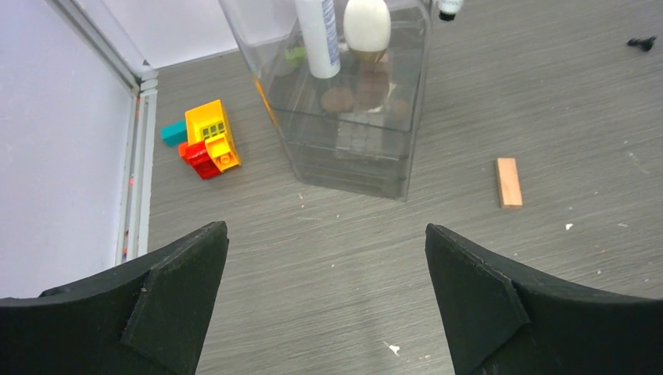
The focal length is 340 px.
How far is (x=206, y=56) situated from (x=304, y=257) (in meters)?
0.487

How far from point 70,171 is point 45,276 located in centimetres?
16.2

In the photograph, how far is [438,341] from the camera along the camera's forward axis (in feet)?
1.309

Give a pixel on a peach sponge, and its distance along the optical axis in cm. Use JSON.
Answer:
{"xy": [508, 182], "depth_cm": 46.7}

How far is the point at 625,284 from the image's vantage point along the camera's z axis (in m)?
0.401

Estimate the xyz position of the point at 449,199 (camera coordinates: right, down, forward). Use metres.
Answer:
(0.168, 0.014, 0.481)

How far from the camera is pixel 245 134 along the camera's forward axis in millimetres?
584

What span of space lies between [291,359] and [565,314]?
405 mm

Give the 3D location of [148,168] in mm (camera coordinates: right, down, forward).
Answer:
(-316, -37, 580)

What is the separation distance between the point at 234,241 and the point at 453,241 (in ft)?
1.384

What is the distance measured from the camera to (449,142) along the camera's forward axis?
52.5cm

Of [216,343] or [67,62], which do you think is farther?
[67,62]

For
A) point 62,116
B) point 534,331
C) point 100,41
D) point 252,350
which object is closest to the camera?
point 534,331

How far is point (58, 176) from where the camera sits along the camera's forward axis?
0.478m

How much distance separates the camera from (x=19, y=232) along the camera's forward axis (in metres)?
0.401

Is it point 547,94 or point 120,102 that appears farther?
point 120,102

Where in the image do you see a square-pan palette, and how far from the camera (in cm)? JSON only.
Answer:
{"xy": [356, 141], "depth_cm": 38.9}

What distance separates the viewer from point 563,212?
45.1 centimetres

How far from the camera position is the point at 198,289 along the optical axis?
118 mm

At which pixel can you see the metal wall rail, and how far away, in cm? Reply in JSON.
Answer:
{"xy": [139, 156], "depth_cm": 60.1}
